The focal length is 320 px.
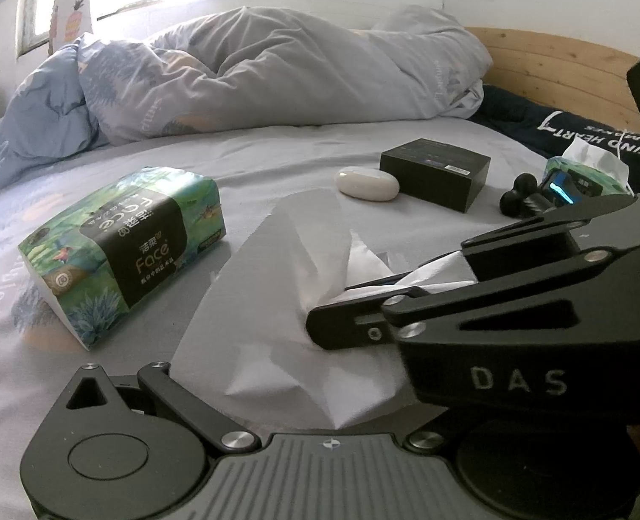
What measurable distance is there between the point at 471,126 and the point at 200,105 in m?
0.635

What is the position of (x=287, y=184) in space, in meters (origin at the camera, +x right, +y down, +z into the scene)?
(-0.033, -0.077, 0.312)

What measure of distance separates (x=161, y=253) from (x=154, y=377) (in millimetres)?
105

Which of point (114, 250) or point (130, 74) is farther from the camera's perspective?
point (130, 74)

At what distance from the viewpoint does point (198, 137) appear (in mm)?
498

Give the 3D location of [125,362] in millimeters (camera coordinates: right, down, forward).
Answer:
(-100, 51, 133)

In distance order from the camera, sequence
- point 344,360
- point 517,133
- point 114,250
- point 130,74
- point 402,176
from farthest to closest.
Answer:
point 517,133
point 130,74
point 402,176
point 114,250
point 344,360

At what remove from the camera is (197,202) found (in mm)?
190

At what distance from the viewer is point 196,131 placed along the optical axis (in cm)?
51.5

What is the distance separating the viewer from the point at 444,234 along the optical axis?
0.794ft

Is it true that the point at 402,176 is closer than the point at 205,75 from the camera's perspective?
Yes

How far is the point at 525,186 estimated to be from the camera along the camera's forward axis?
261 millimetres

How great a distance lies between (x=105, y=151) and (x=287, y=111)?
0.379 metres

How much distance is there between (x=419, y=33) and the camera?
69.7 centimetres

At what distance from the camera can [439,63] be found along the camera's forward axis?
0.653m

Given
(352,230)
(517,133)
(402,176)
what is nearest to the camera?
(352,230)

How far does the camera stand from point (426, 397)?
0.065 m

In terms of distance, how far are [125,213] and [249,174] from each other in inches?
6.93

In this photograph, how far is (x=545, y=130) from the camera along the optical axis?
22.20 inches

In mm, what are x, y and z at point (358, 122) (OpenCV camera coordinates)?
(76, -281, 597)

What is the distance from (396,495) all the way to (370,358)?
0.069 meters

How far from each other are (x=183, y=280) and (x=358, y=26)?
125.1 centimetres

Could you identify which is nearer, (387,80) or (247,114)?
(247,114)
